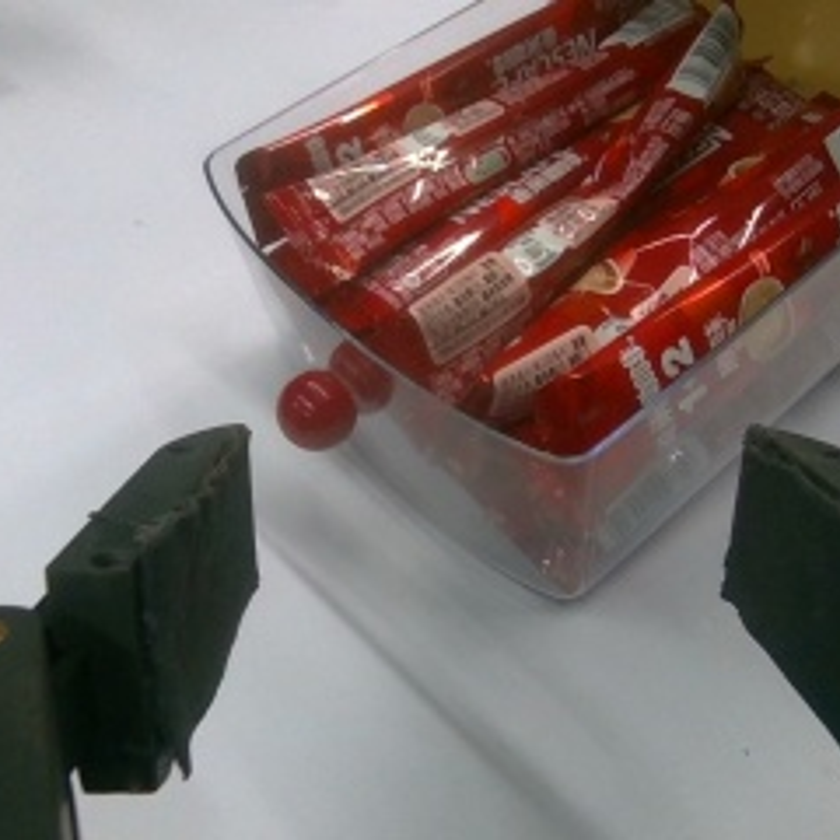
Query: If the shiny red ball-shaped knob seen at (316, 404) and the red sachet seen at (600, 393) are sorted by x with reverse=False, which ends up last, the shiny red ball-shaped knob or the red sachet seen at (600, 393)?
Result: the red sachet
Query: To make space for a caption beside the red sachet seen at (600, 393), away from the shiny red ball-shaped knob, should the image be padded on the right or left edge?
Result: right
